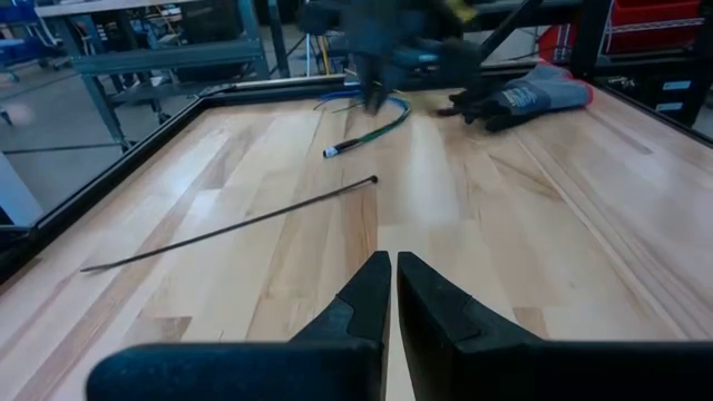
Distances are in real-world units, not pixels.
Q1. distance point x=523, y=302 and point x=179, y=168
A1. 445 mm.

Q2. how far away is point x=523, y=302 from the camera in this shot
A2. 258 mm.

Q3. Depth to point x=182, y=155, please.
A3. 527 mm.

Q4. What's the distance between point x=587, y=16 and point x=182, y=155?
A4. 743 mm.

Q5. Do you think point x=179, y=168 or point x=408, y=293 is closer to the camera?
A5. Point x=408, y=293.

